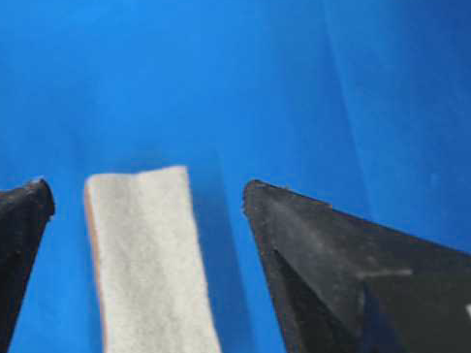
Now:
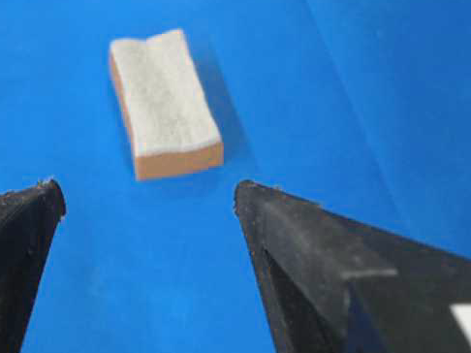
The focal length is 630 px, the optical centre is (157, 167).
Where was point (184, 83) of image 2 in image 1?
[183, 257]
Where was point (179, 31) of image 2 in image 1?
[183, 169]
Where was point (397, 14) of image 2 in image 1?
[456, 148]
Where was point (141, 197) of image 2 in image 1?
out of view
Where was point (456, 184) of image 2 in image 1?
out of view
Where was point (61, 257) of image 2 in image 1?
out of view
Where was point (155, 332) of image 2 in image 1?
out of view
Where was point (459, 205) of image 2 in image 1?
out of view
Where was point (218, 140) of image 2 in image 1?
out of view
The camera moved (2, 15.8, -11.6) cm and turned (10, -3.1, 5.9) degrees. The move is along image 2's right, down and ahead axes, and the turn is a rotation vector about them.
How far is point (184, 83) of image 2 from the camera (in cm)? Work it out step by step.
Match in image 1: (183, 257)
Lens distortion: small
Without the rotation = (183, 257) rotated by (-10, 3.1, -5.9) degrees = (234, 369)
Disparity in y = 369 − 83 = 286 px
Pixels from centre = 369 − 167 = 202 px
Depth = (focal length × move down − pixels from centre × move ahead) ÷ disparity = (630 × 15.8 − 202 × (-11.6)) ÷ 286 = (9954 − (-2343.2)) ÷ 286 = 12297.2 ÷ 286 = 43.0 cm
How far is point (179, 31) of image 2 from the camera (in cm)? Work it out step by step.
Match in image 1: (183, 169)
Lens distortion: small
Without the rotation = (183, 169) rotated by (-10, 3.1, -5.9) degrees = (224, 276)
Disparity in y = 276 − 31 = 245 px
Pixels from centre = 276 − 167 = 109 px
Depth = (focal length × move down − pixels from centre × move ahead) ÷ disparity = (630 × 15.8 − 109 × (-11.6)) ÷ 245 = (9954 − (-1264.4)) ÷ 245 = 11218.4 ÷ 245 = 45.8 cm
